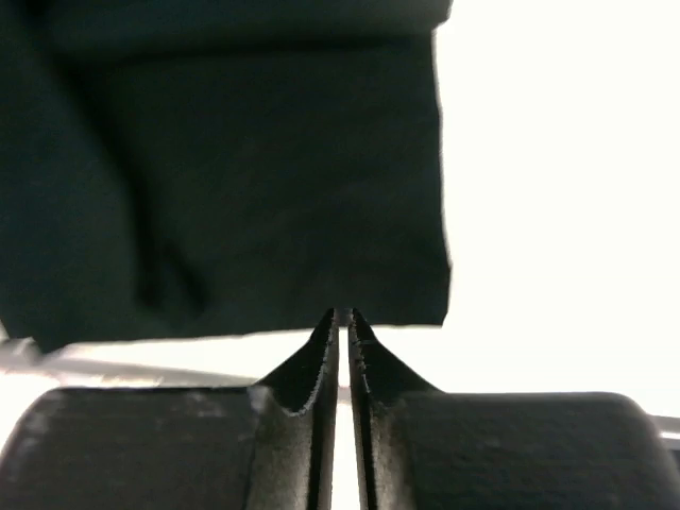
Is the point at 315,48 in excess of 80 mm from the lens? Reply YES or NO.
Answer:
YES
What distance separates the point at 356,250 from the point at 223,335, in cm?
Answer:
9.1
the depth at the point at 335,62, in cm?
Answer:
15.9
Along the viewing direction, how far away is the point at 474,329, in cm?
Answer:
20.7
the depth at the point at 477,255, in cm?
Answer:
18.9
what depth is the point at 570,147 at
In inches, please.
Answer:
6.4
